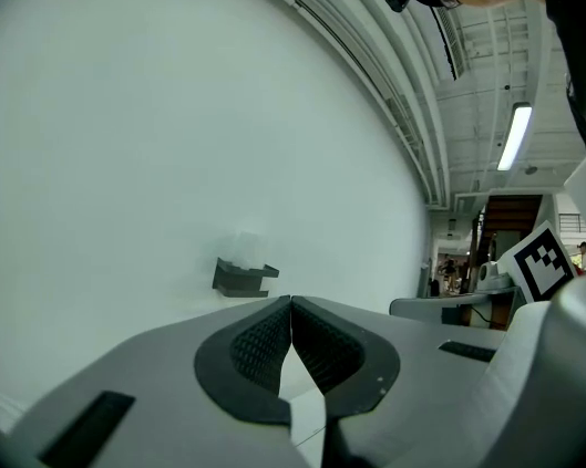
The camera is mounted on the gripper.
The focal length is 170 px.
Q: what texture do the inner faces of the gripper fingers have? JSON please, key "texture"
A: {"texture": "fine raised grid or mesh"}
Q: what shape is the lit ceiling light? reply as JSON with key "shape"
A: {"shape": "long rectangle"}
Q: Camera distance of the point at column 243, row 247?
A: roughly 53.1 cm
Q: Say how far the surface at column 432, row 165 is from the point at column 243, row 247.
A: roughly 266.5 cm
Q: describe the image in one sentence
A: A wide-angle view past a gripper's black fingertips toward a plain pale wall, with a small dark grey object ahead and an industrial-style ceiling and cluttered room off to the right.
